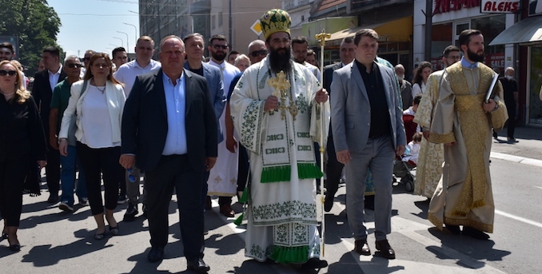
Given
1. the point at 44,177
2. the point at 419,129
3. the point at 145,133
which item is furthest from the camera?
the point at 44,177

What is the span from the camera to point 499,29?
20575mm

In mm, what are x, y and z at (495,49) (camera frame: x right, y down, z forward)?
(7123, -2768, 20495)

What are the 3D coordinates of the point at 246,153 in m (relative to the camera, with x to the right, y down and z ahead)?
(-0.28, 0.19, 7.40)

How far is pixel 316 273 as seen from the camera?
5.42m

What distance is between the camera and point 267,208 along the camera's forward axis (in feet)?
18.1

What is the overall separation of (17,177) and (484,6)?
1568 cm

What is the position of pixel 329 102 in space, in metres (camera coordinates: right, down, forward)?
(0.59, -0.35, 6.48)

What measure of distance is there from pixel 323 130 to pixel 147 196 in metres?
1.64

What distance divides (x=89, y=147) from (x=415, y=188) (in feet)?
13.7

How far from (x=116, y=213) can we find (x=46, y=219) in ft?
2.77

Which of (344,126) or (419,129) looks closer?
(344,126)

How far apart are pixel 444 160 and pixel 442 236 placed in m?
0.79

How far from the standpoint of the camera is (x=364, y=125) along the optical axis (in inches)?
228

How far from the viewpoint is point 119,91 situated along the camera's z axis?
285 inches

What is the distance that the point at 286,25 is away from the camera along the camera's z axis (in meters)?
5.64

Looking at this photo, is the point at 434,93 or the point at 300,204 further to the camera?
the point at 434,93

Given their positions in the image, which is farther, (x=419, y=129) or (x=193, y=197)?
(x=419, y=129)

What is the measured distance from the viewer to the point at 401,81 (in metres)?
11.2

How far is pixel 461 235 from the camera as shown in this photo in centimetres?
683

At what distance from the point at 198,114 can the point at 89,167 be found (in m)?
2.04

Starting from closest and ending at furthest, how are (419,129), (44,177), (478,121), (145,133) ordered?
(145,133), (478,121), (419,129), (44,177)

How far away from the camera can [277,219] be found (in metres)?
5.45
